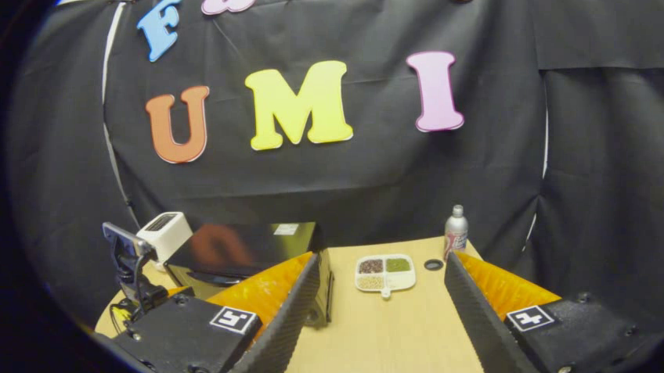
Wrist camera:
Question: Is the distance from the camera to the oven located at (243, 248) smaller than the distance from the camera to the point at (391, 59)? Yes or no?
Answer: yes

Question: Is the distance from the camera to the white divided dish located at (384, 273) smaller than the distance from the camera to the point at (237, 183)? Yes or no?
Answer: yes

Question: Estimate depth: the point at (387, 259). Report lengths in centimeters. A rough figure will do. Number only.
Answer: 68

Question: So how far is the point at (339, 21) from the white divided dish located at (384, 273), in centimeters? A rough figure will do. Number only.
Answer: 88

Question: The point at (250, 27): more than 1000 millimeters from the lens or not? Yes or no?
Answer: no

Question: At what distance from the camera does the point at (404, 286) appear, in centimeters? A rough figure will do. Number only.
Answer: 56

